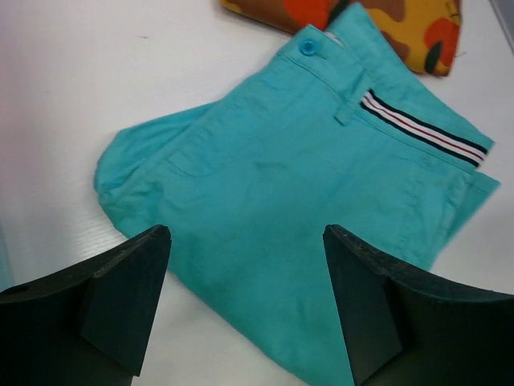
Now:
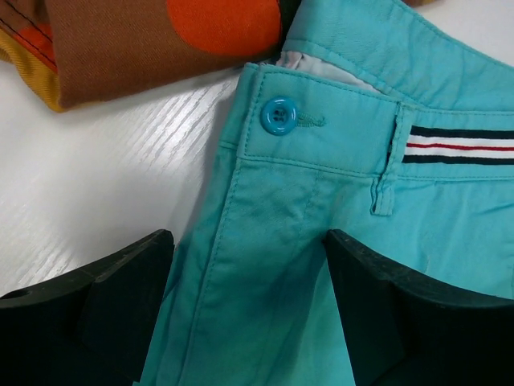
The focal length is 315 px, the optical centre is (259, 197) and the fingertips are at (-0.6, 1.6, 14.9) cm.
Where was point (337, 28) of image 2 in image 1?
[348, 29]
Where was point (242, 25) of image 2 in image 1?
[308, 13]
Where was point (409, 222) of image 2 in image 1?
[352, 137]
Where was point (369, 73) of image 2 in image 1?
[356, 55]
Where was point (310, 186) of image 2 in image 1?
[309, 82]
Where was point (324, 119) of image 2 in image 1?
[327, 57]
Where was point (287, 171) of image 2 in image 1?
[302, 69]
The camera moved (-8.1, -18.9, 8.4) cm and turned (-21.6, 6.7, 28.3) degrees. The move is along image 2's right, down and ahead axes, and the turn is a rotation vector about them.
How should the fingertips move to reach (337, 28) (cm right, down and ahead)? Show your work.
In image 1: (348, 29)
Lens distortion: small
Without the rotation = (348, 29) rotated by (21.6, -6.7, -28.3) degrees = (178, -190)
Parallax in y = -190 - 28 = -218 px
Pixels from centre = -190 - 197 = -387 px
Depth = (focal length * move down - pixels from centre * move ahead) / parallax = (315 * (-18.9) - (-387) * 8.4) / (-218) = (-5953.5 - (-3250.8)) / (-218) = -2702.7 / (-218) = 12.4 cm
Right of the camera = (x - centre x) * depth / focal length = (337 - 259) * 12.4 / 315 = 3.1 cm
Down from the camera = (y - centre y) * depth / focal length = (28 - 197) * 12.4 / 315 = -6.7 cm
From the fingertips = (right, down, depth) - fingertips = (3.1, -6.7, 12.4) - (-0.6, 1.6, 14.9) = (3.7, -8.3, -2.5) cm
Between the fingers? no
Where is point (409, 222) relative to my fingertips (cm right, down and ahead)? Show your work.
In image 1: (352, 137)
Lens distortion: small
Without the rotation = (352, 137) rotated by (21.6, -6.7, -28.3) degrees = (250, -31)
Parallax in y = -31 - 222 = -253 px
Pixels from centre = -31 - 197 = -228 px
Depth = (focal length * move down - pixels from centre * move ahead) / parallax = (315 * (-18.9) - (-228) * 8.4) / (-253) = (-5953.5 - (-1915.2)) / (-253) = -4038.3 / (-253) = 16.0 cm
Right of the camera = (x - centre x) * depth / focal length = (409 - 259) * 16.0 / 315 = 7.6 cm
Down from the camera = (y - centre y) * depth / focal length = (222 - 197) * 16.0 / 315 = 1.3 cm
From the fingertips = (right, down, depth) - fingertips = (7.6, 1.3, 16.0) - (-0.6, 1.6, 14.9) = (8.2, -0.3, 1.1) cm
Between the fingers? no
